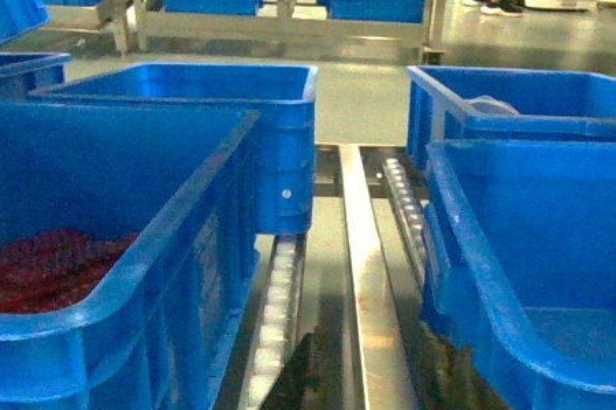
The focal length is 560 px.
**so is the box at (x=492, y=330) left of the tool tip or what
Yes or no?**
No.

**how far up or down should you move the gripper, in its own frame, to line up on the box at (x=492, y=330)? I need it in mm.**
70 mm down.

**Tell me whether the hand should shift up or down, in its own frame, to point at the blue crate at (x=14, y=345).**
Down.

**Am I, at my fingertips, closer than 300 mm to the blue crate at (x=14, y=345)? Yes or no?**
Yes.

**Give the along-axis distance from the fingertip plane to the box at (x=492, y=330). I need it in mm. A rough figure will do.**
About 89 mm.

